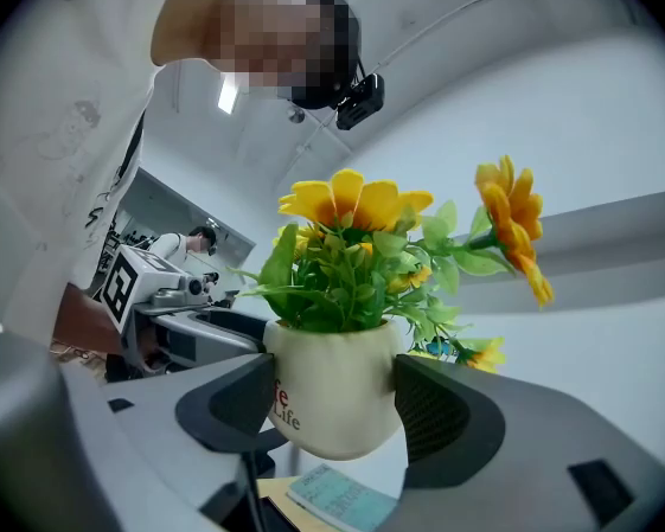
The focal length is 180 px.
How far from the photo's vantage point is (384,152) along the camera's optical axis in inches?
42.20

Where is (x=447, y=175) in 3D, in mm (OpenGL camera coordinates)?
(394, 310, -515)

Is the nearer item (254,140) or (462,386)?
(462,386)

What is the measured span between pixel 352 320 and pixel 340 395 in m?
0.04

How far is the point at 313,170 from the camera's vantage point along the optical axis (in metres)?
2.25

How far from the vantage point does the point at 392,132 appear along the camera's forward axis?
1.18 meters

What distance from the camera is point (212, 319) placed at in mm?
180

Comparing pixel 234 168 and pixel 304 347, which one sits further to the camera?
pixel 234 168

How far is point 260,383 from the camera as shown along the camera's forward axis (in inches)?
3.37

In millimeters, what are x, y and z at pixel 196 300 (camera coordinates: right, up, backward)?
(-158, -40, -178)

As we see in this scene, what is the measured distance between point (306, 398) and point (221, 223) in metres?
2.97

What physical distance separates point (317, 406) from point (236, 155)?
3.38 m

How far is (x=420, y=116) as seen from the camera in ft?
3.10

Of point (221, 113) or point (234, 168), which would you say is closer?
point (221, 113)

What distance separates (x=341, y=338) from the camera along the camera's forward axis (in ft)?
0.30

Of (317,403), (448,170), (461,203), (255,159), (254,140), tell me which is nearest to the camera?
(317,403)

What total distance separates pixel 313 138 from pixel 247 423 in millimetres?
2339

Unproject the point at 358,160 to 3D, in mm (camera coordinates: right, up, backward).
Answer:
(225, 920, -1421)

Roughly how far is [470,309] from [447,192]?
35.8cm

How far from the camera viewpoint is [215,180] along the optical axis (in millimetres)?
2353

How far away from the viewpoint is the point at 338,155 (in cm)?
192.7

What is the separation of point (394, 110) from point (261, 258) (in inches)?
97.74

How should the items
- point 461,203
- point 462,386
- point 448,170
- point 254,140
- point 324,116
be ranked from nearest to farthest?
1. point 462,386
2. point 461,203
3. point 448,170
4. point 324,116
5. point 254,140
